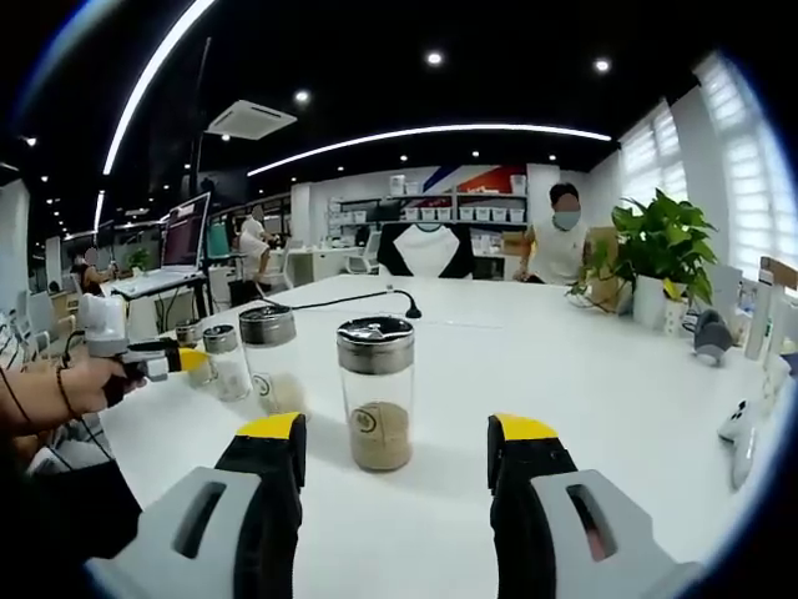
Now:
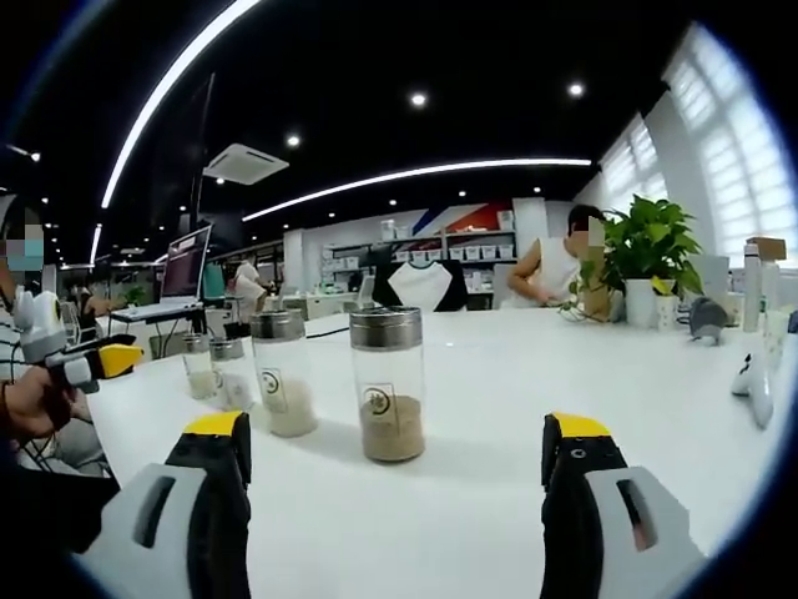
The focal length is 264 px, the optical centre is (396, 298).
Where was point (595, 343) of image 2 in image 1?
[598, 340]
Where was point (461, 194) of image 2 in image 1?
[475, 154]
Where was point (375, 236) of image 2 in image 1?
[385, 191]
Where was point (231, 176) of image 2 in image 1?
[237, 132]
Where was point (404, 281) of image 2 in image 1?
[410, 243]
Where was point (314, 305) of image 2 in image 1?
[320, 259]
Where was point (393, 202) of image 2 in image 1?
[404, 158]
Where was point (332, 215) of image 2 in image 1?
[341, 168]
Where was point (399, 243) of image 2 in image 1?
[408, 199]
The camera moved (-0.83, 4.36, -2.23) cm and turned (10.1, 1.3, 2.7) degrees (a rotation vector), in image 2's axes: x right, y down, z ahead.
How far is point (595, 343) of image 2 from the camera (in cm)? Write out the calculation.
In image 1: (598, 340)
Lens distortion: too large to triangulate
Depth ≈ 42.5 cm
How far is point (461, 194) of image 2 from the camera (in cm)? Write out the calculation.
In image 1: (475, 154)
Lens distortion: too large to triangulate
Depth ≈ 506.7 cm
